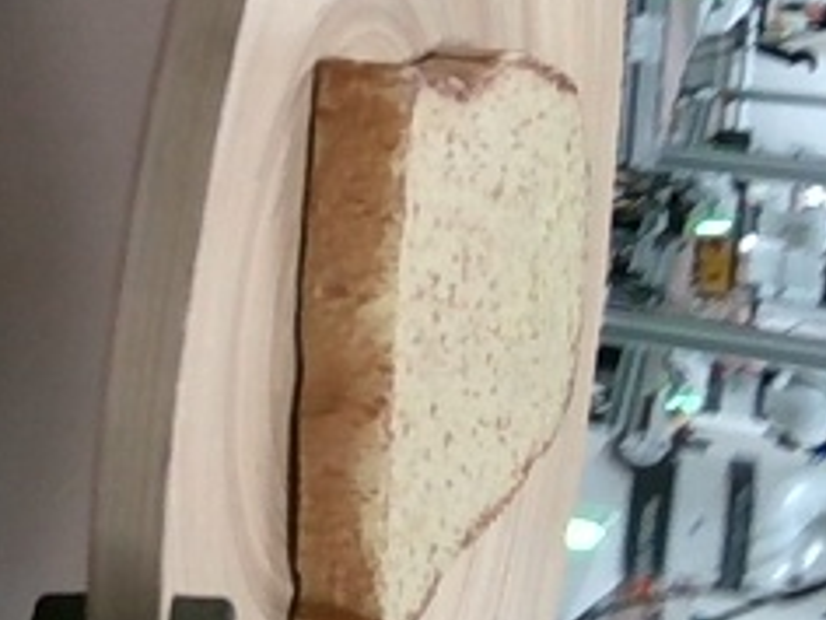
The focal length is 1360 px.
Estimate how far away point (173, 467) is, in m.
0.14
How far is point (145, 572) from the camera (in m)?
0.14
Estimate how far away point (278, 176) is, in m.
0.22
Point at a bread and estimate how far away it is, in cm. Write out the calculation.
Position in the image: (439, 285)
Opposite edges: (432, 592), (448, 53)
Apparent size = √((448 - 432)² + (592 - 53)²) = 539 px
Physical size ≈ 10.1 cm
Depth = focal length × physical size / apparent size = 1360 × 10.1 / 539 = 25.5 cm
